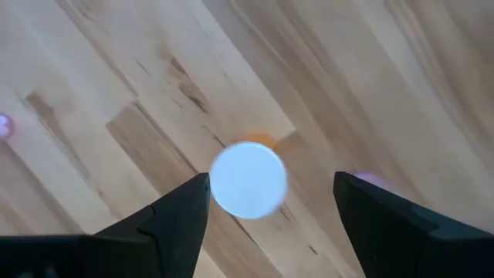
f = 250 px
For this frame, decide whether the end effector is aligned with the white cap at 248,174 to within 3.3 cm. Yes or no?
Yes
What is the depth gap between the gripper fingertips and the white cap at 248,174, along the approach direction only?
Only counting the approach direction, the white cap at 248,174 is forward of the fingertip plane by 2.1 cm.
